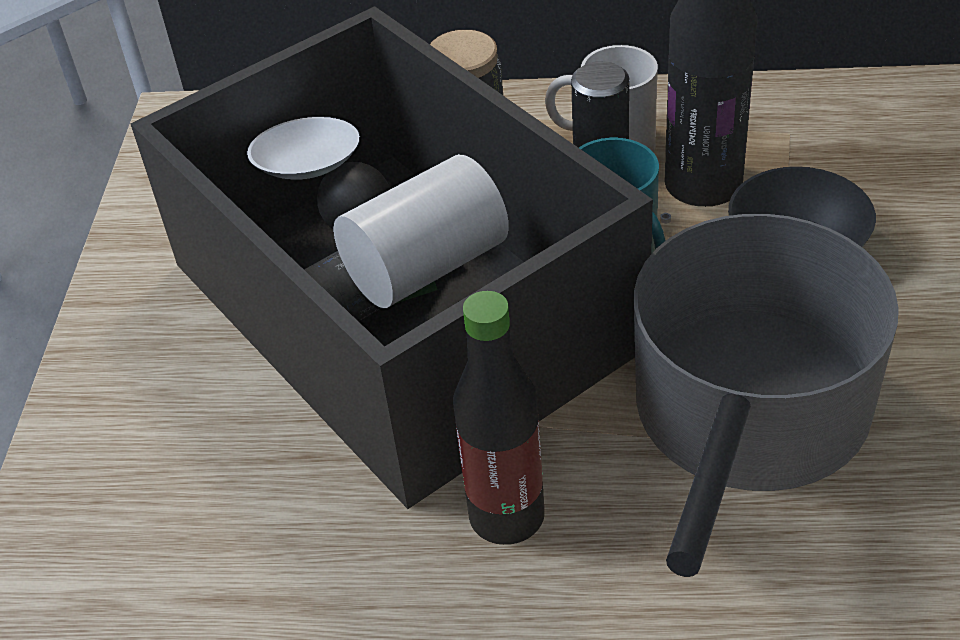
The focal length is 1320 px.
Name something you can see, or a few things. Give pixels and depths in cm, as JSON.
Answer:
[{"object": "bottle", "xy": [498, 428], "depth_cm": 91.3}, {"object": "ball", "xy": [348, 189], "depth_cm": 115.3}]

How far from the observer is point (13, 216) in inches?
99.37

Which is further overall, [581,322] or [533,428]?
[581,322]

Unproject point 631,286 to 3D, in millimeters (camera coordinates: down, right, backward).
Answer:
(-27, 123, -1070)

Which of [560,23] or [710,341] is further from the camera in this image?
[560,23]

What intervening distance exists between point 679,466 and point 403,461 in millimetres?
224

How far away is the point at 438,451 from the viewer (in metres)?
1.025

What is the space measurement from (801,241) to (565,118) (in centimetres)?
37.2

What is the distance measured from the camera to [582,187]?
107.2cm

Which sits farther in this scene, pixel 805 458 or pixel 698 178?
pixel 698 178

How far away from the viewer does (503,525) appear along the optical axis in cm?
99.5

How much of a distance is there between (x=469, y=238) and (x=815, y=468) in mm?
321

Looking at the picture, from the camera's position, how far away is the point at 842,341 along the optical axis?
43.96 inches

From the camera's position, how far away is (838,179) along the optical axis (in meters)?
1.217

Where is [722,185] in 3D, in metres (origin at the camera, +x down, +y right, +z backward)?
(-0.128, 0.230, -1.248)

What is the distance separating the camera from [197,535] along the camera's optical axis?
1041mm

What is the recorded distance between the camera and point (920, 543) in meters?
0.986

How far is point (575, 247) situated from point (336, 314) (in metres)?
0.186
